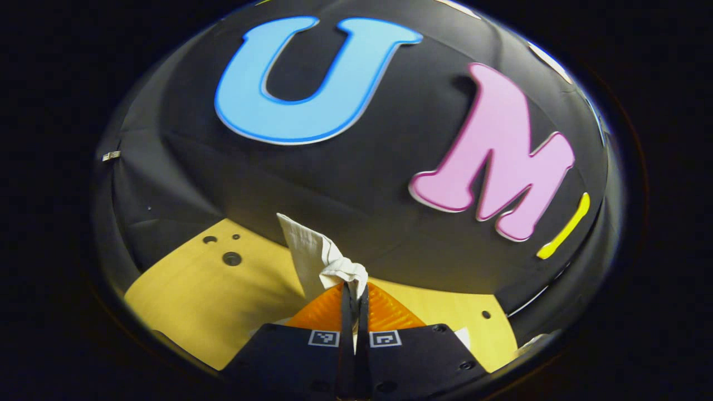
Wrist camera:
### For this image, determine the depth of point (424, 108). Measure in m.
0.189m

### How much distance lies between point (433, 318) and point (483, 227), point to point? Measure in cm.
33.3cm

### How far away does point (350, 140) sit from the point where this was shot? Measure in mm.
231mm

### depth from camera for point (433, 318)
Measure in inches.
14.7in

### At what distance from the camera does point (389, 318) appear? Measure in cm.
7.8cm

